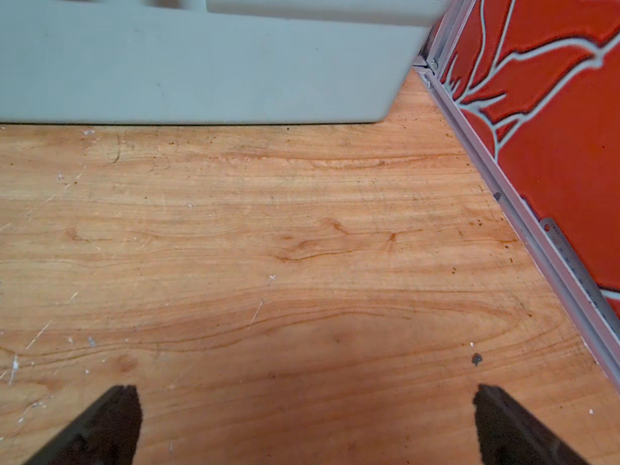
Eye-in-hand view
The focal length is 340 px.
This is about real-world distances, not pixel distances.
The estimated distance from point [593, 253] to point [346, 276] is 0.234 metres.
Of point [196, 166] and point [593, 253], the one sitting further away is point [593, 253].
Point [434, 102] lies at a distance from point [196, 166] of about 0.258 metres.
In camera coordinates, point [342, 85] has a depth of 0.260 metres.
